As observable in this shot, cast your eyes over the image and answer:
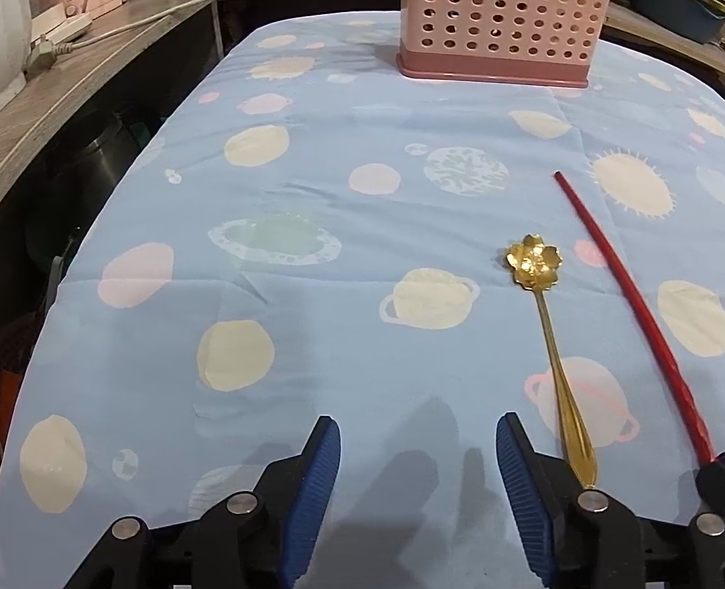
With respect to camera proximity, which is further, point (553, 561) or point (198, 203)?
point (198, 203)

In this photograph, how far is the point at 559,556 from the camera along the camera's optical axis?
5.9 cm

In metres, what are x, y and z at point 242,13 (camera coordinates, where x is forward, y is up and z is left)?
(0.558, 0.473, 0.218)

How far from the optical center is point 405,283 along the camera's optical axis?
7.34 inches

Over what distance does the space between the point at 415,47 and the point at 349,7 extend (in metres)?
0.333

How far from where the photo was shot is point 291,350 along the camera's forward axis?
169 millimetres

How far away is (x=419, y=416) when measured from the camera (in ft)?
0.491

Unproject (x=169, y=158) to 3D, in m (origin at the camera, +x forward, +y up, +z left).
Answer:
(0.261, 0.097, 0.140)

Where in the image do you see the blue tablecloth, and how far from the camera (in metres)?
[280,297], 0.185 metres

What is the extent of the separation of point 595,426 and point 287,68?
0.372 meters

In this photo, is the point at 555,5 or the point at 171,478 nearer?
the point at 171,478

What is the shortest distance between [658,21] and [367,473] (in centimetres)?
92.1

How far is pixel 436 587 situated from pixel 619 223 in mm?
214

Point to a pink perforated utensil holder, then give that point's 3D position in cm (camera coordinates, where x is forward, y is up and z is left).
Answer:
[498,25], at (27.5, 22.6, -10.4)

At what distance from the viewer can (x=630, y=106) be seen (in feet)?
0.980

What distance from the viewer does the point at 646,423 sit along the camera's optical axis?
0.137 meters

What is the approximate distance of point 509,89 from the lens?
30.7cm

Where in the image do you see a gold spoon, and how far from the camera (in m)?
(549, 342), 0.164 m

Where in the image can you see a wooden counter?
[18, 106]

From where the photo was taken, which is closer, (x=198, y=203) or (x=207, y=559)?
(x=207, y=559)

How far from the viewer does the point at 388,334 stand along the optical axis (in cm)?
17.1
